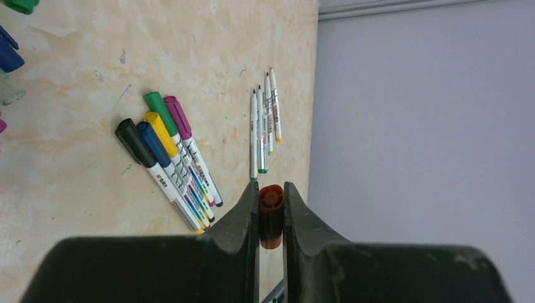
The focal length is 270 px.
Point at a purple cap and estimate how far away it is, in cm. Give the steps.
Location: (175, 110)
Edge pixels: (168, 96), (189, 138)
Size in the image = √((189 − 168)² + (138 − 96)²) = 47 px
True size ≈ 4.2 cm
Distance = focal length × true size / size in the image = 270 × 4.2 / 47 = 24.1 cm
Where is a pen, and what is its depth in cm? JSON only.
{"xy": [272, 72], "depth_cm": 45.4}
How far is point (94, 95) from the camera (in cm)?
17.8
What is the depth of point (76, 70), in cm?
16.7
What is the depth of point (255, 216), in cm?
9.6
